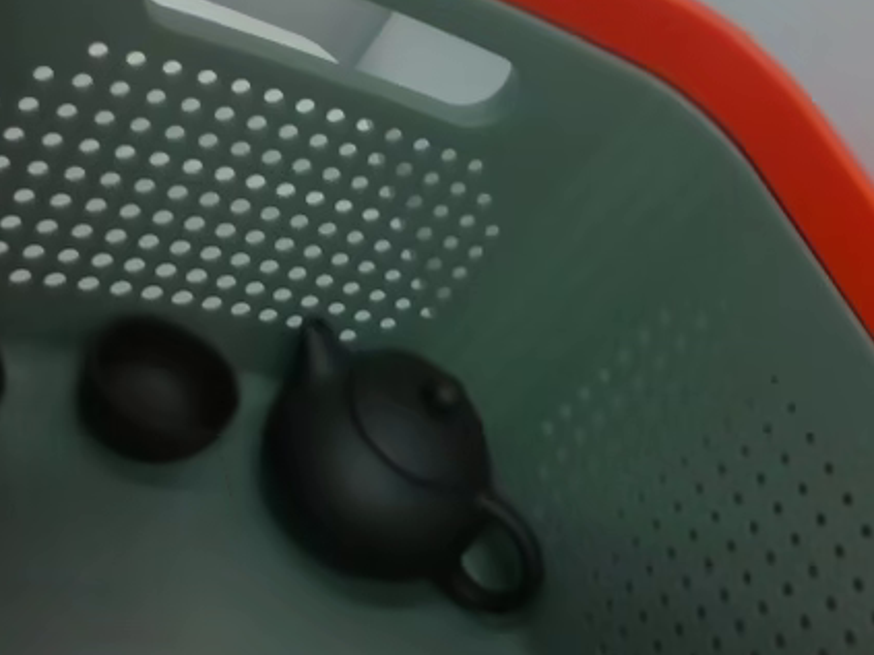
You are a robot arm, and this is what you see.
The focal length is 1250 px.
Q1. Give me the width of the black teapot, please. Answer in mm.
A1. 86

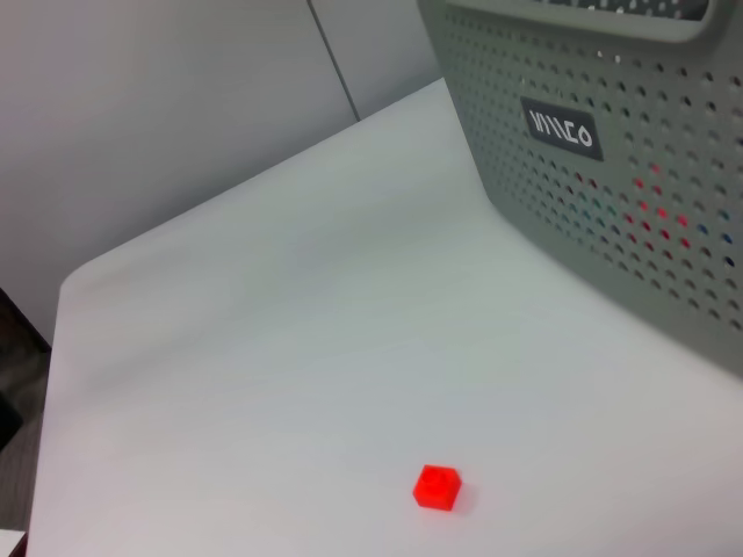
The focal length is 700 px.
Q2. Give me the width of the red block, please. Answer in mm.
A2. 20

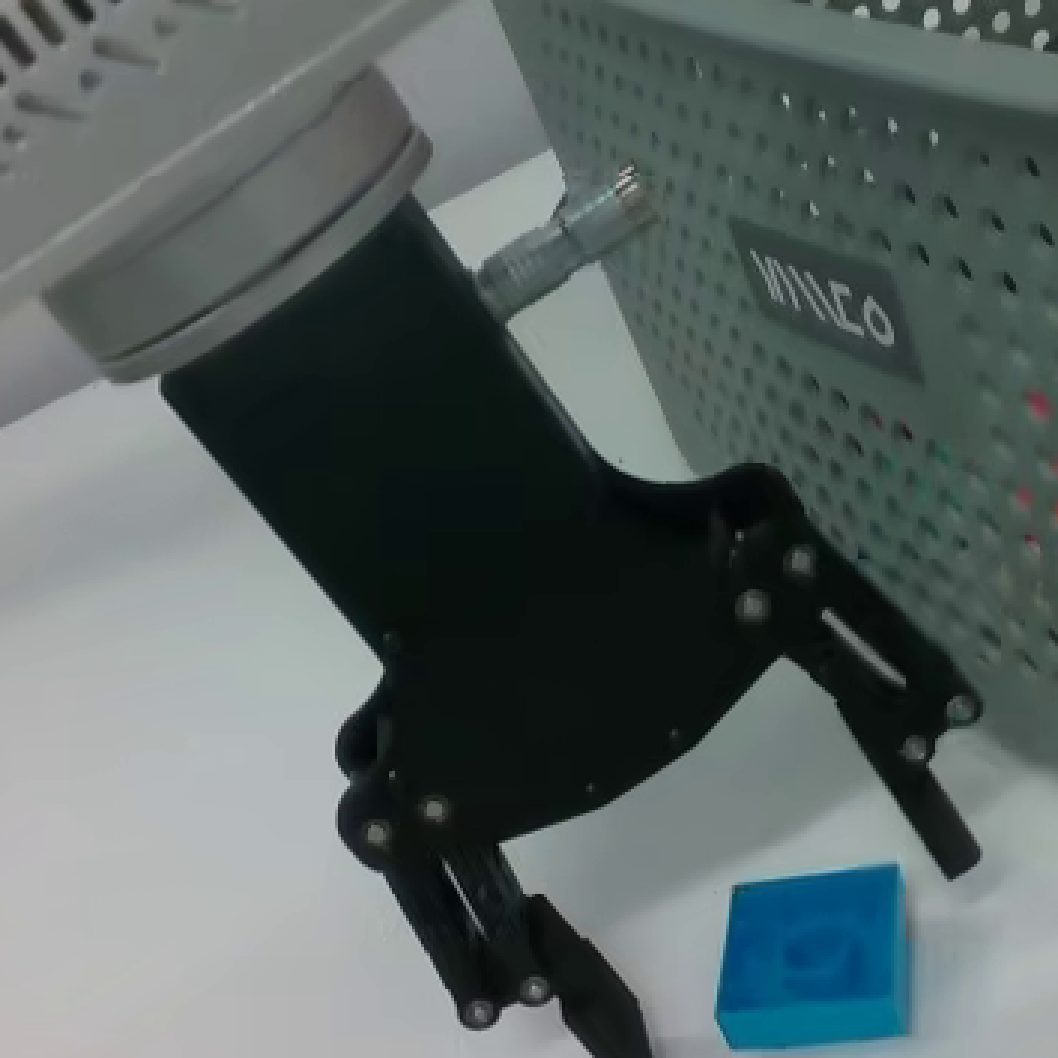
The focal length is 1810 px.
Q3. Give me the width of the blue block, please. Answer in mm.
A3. 33

